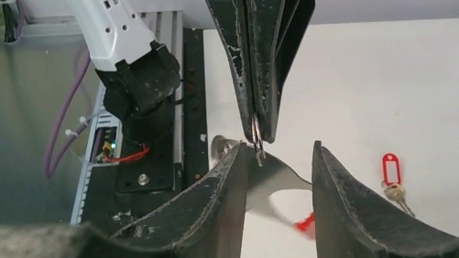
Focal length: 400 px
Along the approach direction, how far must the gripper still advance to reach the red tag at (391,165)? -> 0.198 metres
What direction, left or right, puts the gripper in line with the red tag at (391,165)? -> right
